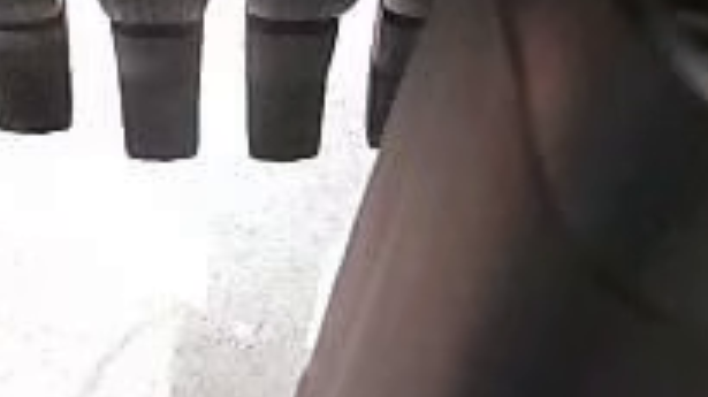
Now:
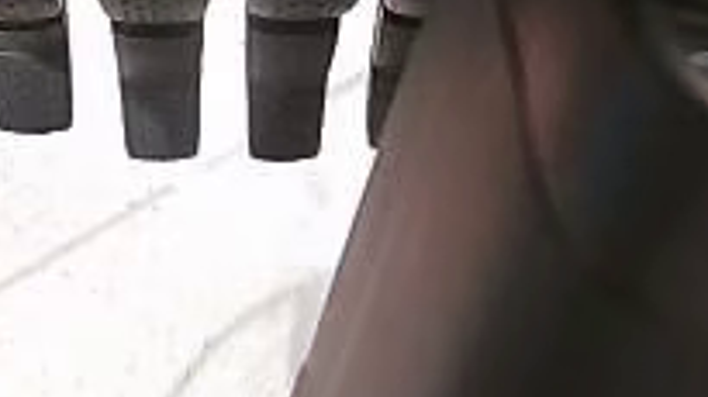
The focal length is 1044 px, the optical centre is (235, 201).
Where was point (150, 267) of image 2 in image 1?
[23, 265]
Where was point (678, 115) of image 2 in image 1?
on the gripper
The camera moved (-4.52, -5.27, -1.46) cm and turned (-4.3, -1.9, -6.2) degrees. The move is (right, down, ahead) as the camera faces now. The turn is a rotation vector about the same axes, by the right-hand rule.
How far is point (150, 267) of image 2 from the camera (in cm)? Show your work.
Same point in image 1: (23, 265)
Lens distortion: small
With the camera's turn undone = (23, 265) rotated by (4.3, 1.9, 6.2) degrees = (58, 165)
Disparity in y = 165 − 267 = -102 px
Pixels from centre = 165 − 201 = -36 px
Depth = (focal length × move down − pixels from centre × move ahead) / disparity = (1044 × (-5.27) − (-36) × (-1.46)) / (-102) = (-5501.88 − 52.56) / (-102) = -5554.44 / (-102) = 54.5 cm
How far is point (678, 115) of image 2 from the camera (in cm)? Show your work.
Same point in image 1: it moves with the camera, so can't triangulate
Estimated depth ≈ 6.7 cm
